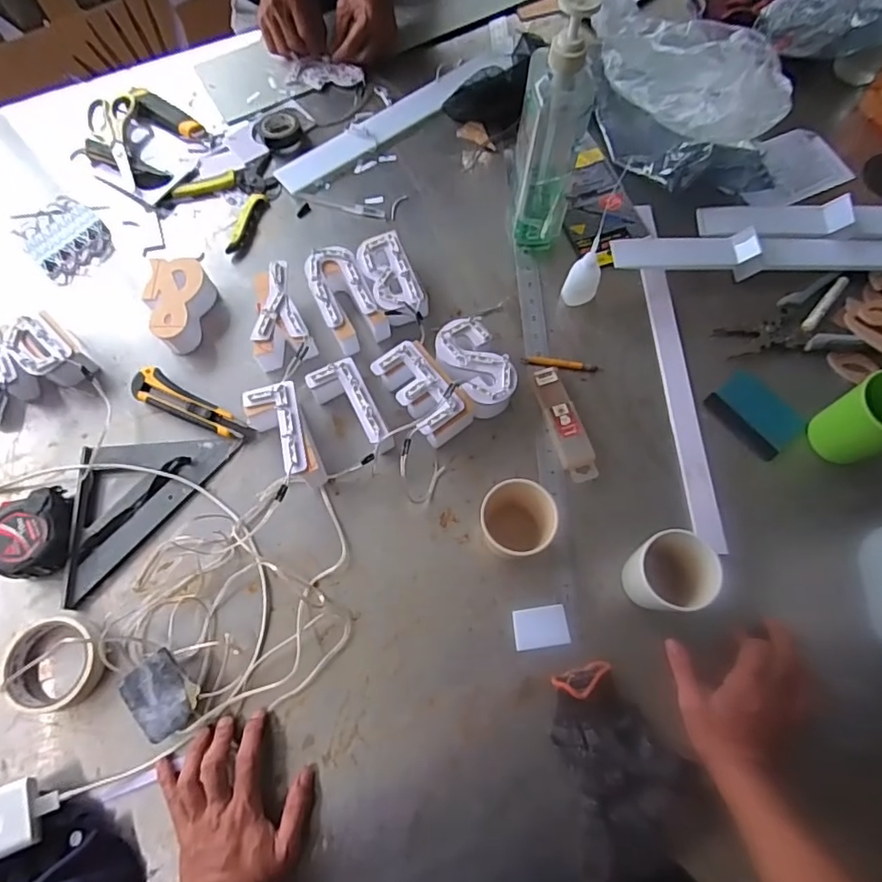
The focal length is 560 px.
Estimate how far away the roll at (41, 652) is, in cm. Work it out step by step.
Opposite edges: (0, 666), (105, 666)
True span ≈ 10.4 cm
Span in pixels = 105 − 0 = 105 px
Distance from the camera = focal length × true span / span in pixels = 560 × 10.4 / 105 = 55.5 cm
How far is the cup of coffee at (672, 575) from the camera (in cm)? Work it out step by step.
Opposite edges: (620, 573), (723, 573)
True span ≈ 10.2 cm
Span in pixels = 723 − 620 = 103 px
Distance from the camera = focal length × true span / span in pixels = 560 × 10.2 / 103 = 55.5 cm
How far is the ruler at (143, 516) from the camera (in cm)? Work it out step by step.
Opposite edges: (64, 608), (239, 442)
True span ≈ 26.9 cm
Span in pixels = √((239 − 64)² + (608 − 442)²) = 241 px
Distance from the camera = focal length × true span / span in pixels = 560 × 26.9 / 241 = 62.5 cm
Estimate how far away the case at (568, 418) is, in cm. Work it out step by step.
Opposite edges: (538, 369), (587, 480)
True span ≈ 14.1 cm
Span in pixels = √((587 − 538)² + (480 − 369)²) = 121 px
Distance from the camera = focal length × true span / span in pixels = 560 × 14.1 / 121 = 65.3 cm
